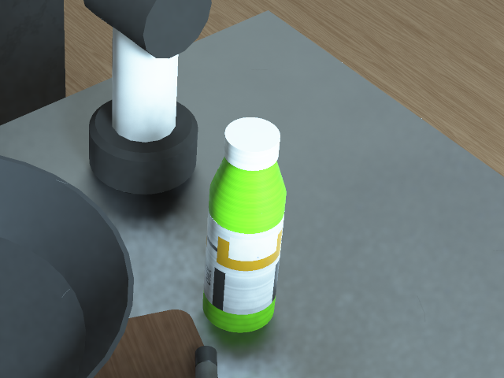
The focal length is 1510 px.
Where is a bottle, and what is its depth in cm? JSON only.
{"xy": [244, 228], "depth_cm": 83.2}
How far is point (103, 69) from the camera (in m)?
2.333
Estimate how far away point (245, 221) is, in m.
0.829
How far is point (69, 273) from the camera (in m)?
0.899
